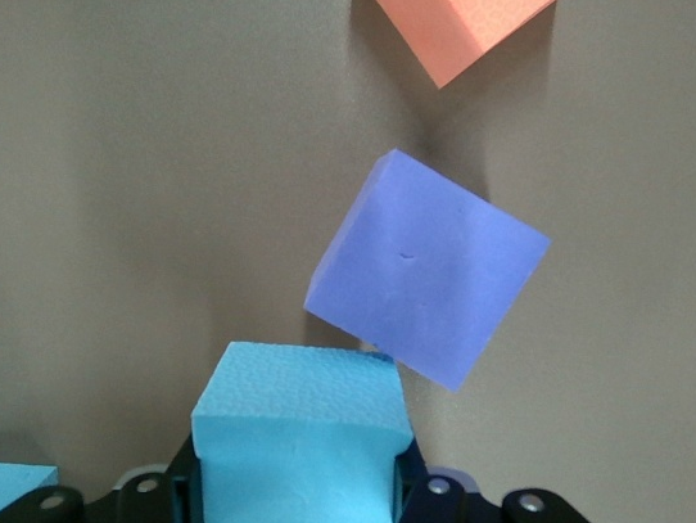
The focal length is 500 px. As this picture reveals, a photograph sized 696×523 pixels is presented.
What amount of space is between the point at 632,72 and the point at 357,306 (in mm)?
159

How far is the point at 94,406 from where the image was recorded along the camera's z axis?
229 millimetres

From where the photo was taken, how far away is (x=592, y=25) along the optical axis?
21.1cm

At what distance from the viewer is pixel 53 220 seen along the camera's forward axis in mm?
215

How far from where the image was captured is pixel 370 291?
0.539 ft

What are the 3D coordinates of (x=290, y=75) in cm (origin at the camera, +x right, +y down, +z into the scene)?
(-2.4, -7.8, 20.9)

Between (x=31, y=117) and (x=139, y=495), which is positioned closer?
(x=139, y=495)

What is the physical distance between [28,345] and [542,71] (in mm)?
259

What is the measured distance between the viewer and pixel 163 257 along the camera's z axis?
0.22 m

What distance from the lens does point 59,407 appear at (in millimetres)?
229

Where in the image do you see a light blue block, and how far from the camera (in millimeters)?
[301,454], 131 millimeters

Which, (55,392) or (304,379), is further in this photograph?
(55,392)

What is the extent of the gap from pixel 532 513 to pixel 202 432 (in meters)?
0.08

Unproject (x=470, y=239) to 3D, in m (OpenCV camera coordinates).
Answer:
(0.040, -0.007, 0.163)

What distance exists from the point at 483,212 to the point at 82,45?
0.579 feet

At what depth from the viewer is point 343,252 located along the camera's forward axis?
0.16 meters

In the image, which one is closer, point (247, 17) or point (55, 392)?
point (247, 17)

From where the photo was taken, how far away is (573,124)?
21.6 cm

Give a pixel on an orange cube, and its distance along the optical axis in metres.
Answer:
(473, 10), 0.150 metres
